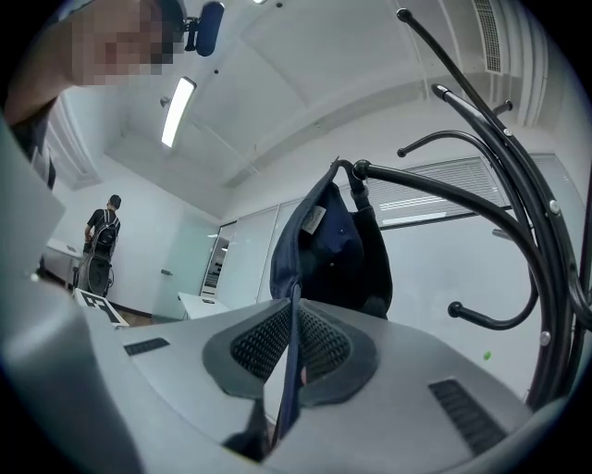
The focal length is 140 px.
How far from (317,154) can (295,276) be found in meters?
1.98

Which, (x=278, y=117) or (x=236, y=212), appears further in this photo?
(x=236, y=212)

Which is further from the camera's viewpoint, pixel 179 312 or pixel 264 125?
pixel 179 312

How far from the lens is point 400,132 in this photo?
1.07 m

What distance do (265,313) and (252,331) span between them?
0.02 meters

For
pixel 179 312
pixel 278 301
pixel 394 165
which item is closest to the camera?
pixel 278 301

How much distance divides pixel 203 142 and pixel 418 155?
118.35 inches

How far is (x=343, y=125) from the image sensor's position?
1650mm

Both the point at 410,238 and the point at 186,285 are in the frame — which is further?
the point at 186,285

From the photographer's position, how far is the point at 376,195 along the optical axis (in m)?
1.05

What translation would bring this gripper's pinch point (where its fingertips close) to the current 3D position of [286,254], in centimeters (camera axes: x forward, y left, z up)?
(1.4, 0.2, 3.5)

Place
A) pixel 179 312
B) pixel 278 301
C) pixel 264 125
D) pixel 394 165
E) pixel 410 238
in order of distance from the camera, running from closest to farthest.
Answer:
1. pixel 278 301
2. pixel 410 238
3. pixel 394 165
4. pixel 264 125
5. pixel 179 312

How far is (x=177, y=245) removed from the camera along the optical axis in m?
2.22

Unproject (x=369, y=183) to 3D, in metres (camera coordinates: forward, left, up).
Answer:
(1.130, -0.650, 0.448)

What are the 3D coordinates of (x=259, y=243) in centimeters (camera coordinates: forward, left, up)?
(175.5, 47.7, -12.9)

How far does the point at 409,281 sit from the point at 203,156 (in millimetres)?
3343

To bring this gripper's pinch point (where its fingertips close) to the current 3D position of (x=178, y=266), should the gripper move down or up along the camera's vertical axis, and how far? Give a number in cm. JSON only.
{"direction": "down", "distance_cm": 57.1}

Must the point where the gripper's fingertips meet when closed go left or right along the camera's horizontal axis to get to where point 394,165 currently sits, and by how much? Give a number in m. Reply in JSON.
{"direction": "right", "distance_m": 0.868}

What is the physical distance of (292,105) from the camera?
1.47 meters

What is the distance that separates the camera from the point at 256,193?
2.34 m

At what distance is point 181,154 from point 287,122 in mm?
2192

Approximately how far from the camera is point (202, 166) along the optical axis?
2.46 metres

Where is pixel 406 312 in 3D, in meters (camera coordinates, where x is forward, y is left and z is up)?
(0.437, -0.445, -0.319)

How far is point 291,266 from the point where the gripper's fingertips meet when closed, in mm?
28

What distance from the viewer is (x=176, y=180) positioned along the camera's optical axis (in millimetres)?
2226

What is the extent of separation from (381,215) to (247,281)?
1.58 metres

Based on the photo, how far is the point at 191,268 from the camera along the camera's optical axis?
2.40 metres
